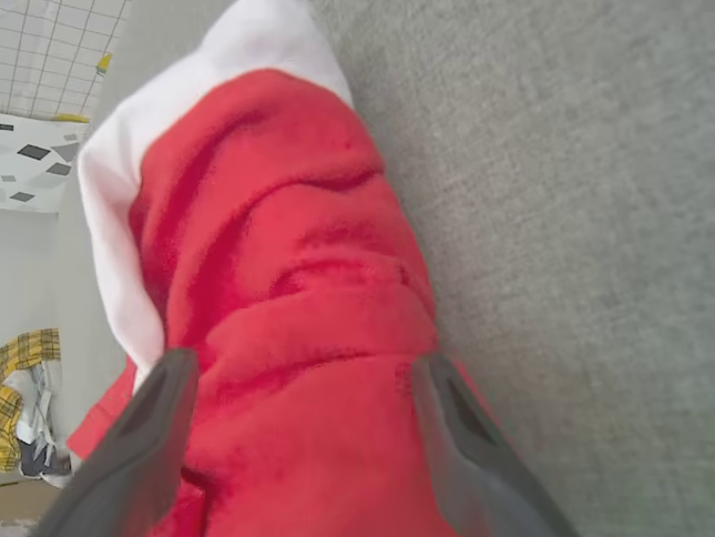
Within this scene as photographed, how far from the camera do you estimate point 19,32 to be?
97.4 cm

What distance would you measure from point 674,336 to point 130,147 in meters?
0.141

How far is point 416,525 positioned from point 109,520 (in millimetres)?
71

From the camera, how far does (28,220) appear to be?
197.2cm

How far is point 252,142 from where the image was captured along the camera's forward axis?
13.8 centimetres

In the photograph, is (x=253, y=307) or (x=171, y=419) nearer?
(x=171, y=419)

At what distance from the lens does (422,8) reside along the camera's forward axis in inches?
6.28

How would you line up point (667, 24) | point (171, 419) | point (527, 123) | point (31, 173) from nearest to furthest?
point (171, 419) < point (667, 24) < point (527, 123) < point (31, 173)

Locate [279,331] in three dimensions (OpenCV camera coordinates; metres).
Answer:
(-0.018, 0.015, 0.127)

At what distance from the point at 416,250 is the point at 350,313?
3.3 cm

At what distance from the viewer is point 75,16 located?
3.200 ft

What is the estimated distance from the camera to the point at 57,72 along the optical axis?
1099 mm

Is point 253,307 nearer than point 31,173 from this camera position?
Yes

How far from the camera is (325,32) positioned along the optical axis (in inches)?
7.61

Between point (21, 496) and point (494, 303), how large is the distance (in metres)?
1.847

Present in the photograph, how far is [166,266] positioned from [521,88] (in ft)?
0.331

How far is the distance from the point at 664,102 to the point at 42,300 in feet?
7.117

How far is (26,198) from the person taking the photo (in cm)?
154.4

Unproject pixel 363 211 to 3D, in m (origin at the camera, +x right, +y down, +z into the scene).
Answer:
(0.001, -0.014, 0.138)

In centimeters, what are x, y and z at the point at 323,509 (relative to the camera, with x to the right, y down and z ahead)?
(-0.7, 5.2, 11.5)

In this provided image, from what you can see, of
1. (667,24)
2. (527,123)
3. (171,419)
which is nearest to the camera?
(171,419)

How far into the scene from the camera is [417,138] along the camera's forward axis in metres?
0.161

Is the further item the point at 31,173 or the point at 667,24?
the point at 31,173
